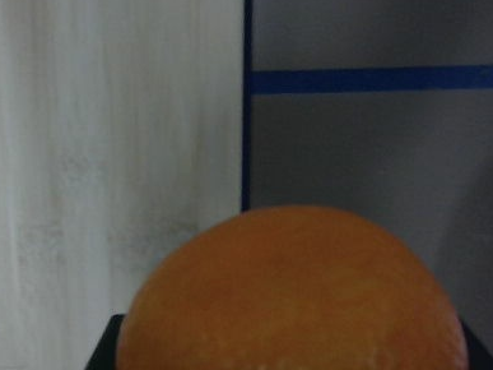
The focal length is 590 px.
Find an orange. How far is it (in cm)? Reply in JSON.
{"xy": [294, 319], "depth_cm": 10.9}
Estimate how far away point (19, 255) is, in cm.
24.3
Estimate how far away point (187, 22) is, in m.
0.225
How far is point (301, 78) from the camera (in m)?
0.245
